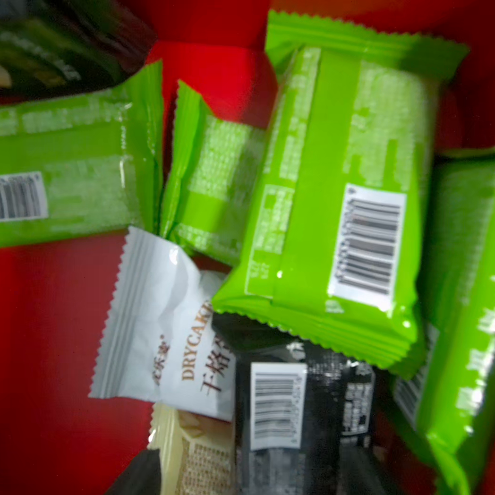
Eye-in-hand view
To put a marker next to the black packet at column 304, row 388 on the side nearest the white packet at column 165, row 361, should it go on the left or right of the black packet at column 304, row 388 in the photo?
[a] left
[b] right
a
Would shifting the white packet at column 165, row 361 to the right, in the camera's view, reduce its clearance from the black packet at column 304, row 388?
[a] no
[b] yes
b
